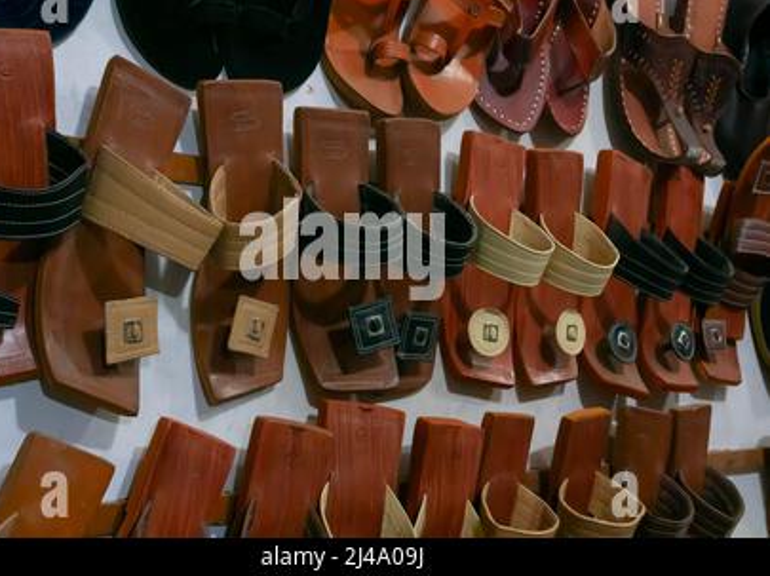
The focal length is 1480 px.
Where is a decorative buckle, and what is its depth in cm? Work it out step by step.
Location: (130, 329)
Endpoints: (116, 364), (143, 297)
Span in the image = √((143 − 116)² + (364 − 297)²) = 72 px
Physical span ≈ 5.7 cm
Distance from the camera = focal length × physical span / span in the image = 1480 × 5.7 / 72 = 117.2 cm
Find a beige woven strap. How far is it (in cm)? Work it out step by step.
Location: (149, 211)
Endpoints: (92, 175), (210, 248)
Span in the image = √((210 − 92)² + (248 − 175)²) = 139 px
Physical span ≈ 10.9 cm
Distance from the camera = focal length × physical span / span in the image = 1480 × 10.9 / 139 = 116.1 cm
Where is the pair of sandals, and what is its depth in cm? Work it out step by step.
Location: (385, 288)
Endpoints: (365, 116), (373, 390)
Span in the image = √((373 − 365)² + (390 − 116)²) = 274 px
Physical span ≈ 24.5 cm
Distance from the camera = focal length × physical span / span in the image = 1480 × 24.5 / 274 = 132.3 cm
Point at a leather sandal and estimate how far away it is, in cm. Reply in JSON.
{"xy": [0, 204], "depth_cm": 108.7}
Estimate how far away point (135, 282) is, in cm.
121.3
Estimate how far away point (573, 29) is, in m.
1.50
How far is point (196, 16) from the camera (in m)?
1.24
